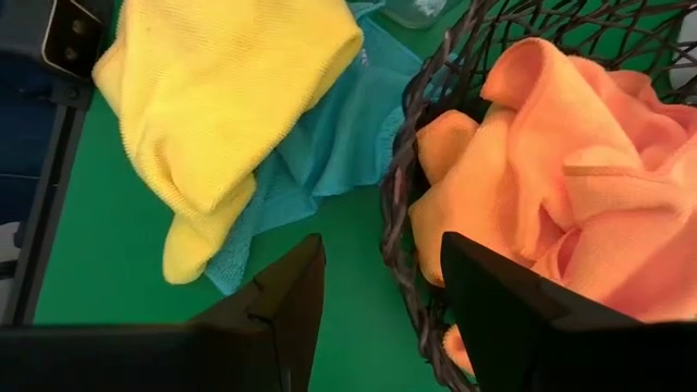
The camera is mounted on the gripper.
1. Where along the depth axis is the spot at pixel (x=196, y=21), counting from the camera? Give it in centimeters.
about 21.1 centimeters
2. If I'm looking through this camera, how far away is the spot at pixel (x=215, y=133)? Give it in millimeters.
about 206 millimeters
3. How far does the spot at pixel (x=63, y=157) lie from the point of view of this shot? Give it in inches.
about 10.1 inches
